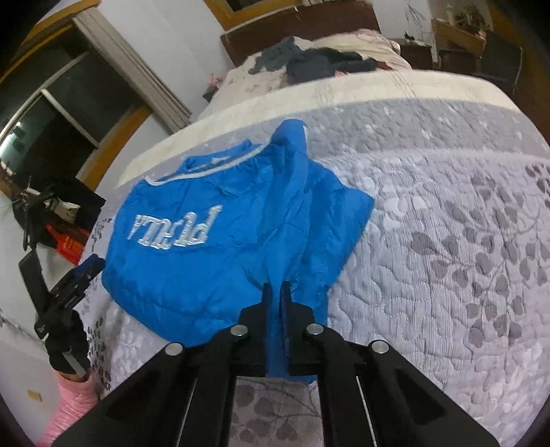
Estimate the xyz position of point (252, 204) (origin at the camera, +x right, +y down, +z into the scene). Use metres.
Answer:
(-0.024, -0.031, 0.224)

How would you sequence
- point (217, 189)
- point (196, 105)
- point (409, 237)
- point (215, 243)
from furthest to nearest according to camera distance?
point (196, 105) → point (217, 189) → point (215, 243) → point (409, 237)

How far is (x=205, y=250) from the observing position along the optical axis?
0.21 m

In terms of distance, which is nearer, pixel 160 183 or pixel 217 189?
pixel 217 189

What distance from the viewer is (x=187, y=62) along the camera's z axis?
5.950 feet

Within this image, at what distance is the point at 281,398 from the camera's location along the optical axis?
0.504 ft

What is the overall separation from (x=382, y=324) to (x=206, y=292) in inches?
6.46

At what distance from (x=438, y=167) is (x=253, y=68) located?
2128mm

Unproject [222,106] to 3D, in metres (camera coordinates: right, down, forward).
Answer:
(-0.431, -1.040, 1.460)

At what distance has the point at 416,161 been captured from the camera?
20.6 cm

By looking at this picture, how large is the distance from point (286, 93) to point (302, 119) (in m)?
0.17

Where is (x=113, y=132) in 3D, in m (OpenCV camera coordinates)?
(-1.433, -0.894, 1.295)

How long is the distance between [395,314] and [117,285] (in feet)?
1.20

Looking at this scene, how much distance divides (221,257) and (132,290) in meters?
0.15

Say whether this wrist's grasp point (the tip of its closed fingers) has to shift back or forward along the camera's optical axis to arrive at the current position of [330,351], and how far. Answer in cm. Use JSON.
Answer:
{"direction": "back", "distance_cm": 6.5}

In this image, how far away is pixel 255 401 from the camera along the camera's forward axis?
0.16 metres

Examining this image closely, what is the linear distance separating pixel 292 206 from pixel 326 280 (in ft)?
0.24

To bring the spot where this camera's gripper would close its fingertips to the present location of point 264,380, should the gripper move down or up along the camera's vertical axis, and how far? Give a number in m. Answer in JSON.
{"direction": "down", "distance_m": 0.107}

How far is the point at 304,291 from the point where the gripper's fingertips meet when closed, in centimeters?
4.0

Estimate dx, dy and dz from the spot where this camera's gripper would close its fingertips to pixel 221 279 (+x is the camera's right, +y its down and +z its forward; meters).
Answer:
(-0.052, 0.007, 0.062)

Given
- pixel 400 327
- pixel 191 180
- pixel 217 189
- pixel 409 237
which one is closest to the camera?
pixel 400 327

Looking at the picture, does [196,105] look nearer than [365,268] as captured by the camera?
No

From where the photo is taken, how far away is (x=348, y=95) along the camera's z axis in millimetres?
329

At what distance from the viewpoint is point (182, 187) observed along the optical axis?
31.0cm

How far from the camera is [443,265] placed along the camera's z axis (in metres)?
0.15

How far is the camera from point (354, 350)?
0.07m

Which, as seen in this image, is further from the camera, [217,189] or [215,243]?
[217,189]
